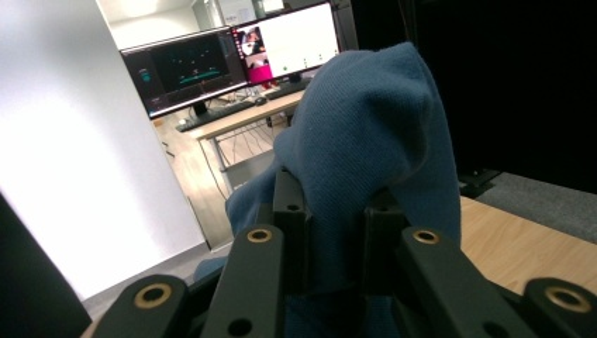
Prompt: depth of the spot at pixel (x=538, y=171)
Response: about 140 cm

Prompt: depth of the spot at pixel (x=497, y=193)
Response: about 159 cm

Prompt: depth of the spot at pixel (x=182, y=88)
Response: about 168 cm

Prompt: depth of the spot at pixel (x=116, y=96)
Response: about 145 cm

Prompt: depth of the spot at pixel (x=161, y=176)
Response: about 163 cm

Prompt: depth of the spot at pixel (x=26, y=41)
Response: about 125 cm

